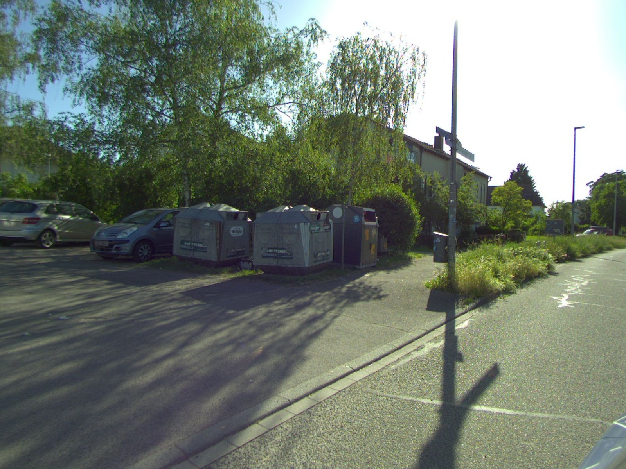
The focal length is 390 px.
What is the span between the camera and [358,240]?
10.8 m

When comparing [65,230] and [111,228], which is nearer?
[111,228]

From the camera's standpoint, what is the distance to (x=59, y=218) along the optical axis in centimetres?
1335

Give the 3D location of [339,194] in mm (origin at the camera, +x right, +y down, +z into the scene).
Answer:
(912, -1335, 13563)

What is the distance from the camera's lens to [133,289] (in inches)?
265

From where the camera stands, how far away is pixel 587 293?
8.92 metres

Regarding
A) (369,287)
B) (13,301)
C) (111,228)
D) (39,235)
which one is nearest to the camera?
(13,301)

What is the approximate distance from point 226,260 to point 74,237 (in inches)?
299

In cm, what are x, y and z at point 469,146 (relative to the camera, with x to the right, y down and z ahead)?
(393, -212, 971)

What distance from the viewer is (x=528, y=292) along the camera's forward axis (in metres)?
9.04

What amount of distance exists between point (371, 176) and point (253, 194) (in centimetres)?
459

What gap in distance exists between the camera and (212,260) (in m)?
9.75

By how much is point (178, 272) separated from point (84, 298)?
2789 millimetres

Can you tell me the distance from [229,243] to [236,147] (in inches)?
211

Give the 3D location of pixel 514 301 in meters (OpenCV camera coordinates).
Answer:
(4.14, 1.31, 7.96)

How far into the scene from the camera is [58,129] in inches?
542

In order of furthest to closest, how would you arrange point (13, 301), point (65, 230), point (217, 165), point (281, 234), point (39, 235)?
point (217, 165) > point (65, 230) > point (39, 235) > point (281, 234) > point (13, 301)

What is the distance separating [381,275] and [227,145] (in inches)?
387

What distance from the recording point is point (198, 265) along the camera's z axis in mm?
9550

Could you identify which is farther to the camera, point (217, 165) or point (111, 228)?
point (217, 165)

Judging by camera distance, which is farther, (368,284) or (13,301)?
(368,284)

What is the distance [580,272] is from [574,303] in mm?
7014

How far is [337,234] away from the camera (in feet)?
36.6
